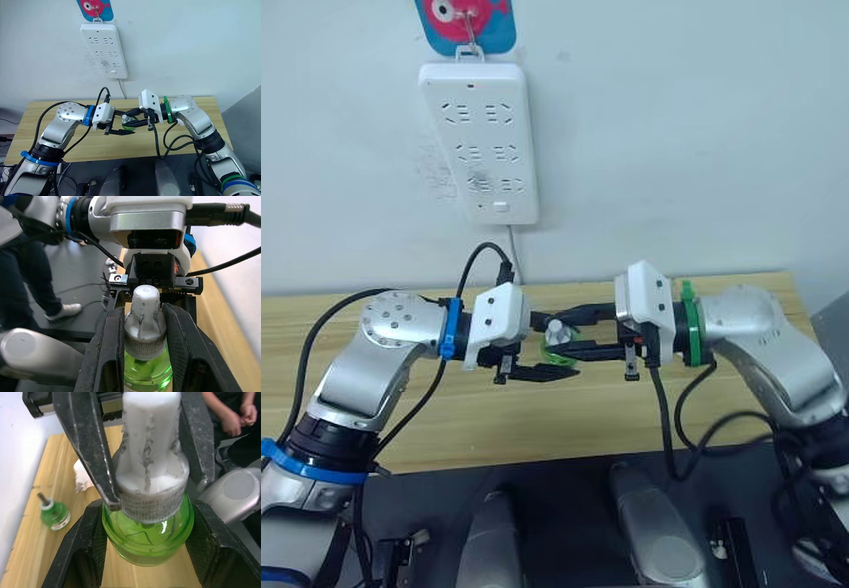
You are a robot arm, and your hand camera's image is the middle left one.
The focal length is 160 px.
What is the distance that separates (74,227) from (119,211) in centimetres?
15.7

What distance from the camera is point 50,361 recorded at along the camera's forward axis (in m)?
0.34

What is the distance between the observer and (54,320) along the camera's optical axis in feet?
3.44

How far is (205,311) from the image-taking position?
366mm

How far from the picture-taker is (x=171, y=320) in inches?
3.26

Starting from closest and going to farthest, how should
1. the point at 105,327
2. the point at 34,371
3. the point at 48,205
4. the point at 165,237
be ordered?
the point at 105,327, the point at 165,237, the point at 48,205, the point at 34,371

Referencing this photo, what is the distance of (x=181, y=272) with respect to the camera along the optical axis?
0.475 feet

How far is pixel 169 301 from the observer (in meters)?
0.13

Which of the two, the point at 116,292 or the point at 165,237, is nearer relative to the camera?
the point at 165,237

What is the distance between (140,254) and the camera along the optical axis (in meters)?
0.13

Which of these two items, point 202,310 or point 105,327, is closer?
point 105,327

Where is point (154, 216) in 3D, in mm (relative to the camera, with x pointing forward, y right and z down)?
(82, 12, -40)

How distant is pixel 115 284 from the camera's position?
0.428ft

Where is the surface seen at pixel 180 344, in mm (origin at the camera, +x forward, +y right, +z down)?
(68, 21, 22)

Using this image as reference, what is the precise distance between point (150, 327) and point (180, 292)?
2.12 inches

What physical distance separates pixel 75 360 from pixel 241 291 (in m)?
0.45

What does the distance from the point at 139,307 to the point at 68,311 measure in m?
1.08

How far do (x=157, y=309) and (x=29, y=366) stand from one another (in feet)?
1.09

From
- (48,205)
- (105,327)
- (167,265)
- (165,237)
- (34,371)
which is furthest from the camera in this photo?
(34,371)

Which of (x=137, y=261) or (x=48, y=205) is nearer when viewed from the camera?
(x=137, y=261)

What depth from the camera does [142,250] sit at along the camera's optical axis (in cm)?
13.0

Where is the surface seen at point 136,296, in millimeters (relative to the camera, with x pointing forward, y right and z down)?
(86, 3, 2)
